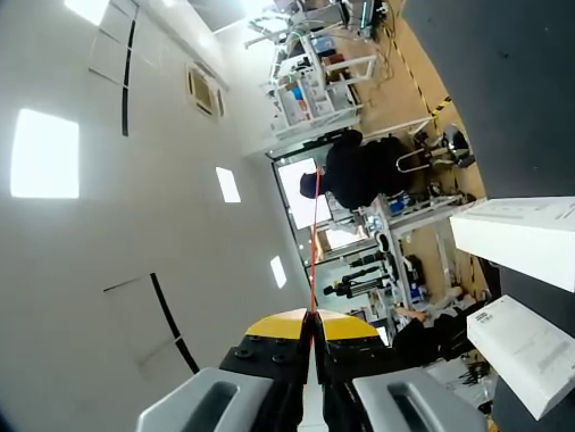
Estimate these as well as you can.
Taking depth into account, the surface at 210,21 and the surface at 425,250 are 6.59 meters apart.
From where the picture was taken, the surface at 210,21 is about 4.11 meters away.
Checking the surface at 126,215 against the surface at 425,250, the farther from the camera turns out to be the surface at 425,250.
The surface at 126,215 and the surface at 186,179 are 1.15 meters apart.
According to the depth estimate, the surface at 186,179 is 2.71 meters from the camera.
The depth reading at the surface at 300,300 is 5.84 meters.
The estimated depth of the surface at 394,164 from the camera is 1.39 meters.
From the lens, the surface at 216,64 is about 4.32 meters away.
